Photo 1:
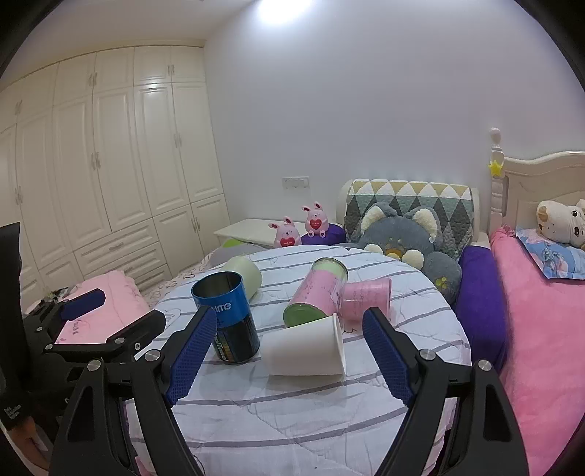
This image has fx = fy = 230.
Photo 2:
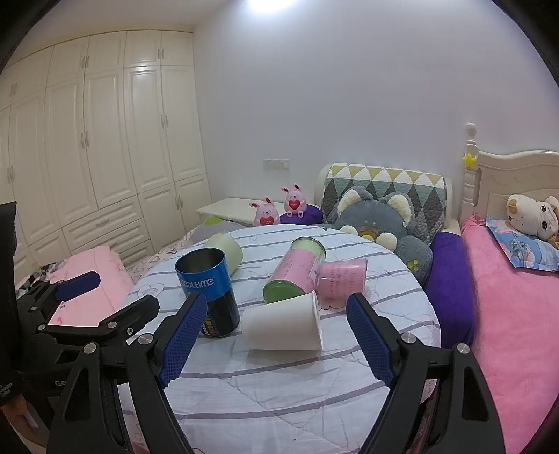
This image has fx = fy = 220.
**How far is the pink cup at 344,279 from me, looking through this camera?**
around 0.294 metres

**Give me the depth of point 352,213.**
around 0.952 metres

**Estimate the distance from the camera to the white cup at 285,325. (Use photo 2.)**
around 0.217 metres

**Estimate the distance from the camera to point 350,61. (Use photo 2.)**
around 0.879 metres

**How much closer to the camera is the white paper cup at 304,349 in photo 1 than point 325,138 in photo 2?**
1.007 metres

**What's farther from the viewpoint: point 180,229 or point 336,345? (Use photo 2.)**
point 180,229

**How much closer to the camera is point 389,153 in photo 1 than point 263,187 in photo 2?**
0.663 metres

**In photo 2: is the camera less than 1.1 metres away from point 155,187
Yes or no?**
no

